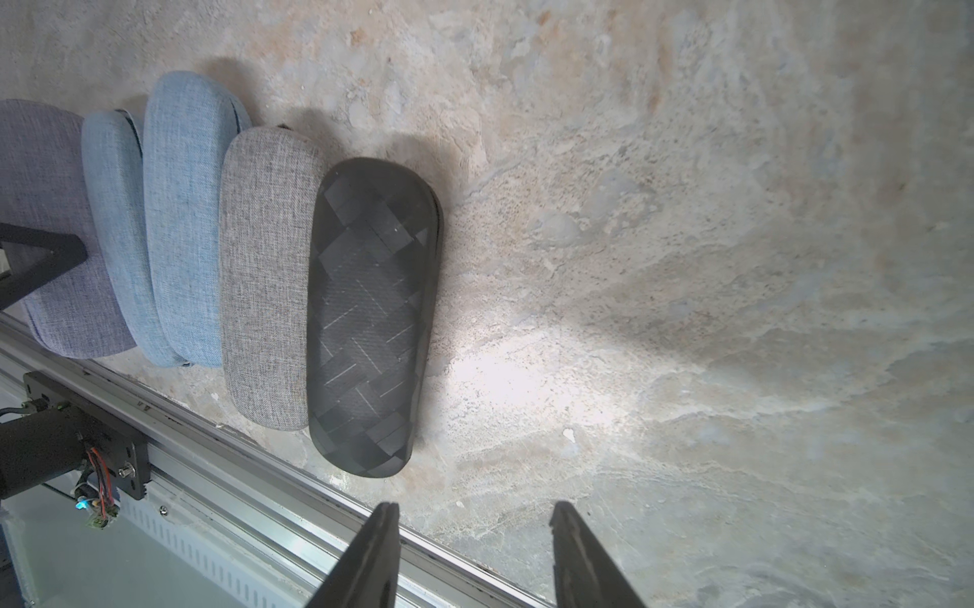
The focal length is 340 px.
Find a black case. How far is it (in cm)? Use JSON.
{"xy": [377, 231], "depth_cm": 15.3}
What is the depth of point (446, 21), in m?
0.156
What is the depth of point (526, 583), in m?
0.201
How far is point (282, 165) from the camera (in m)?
0.168
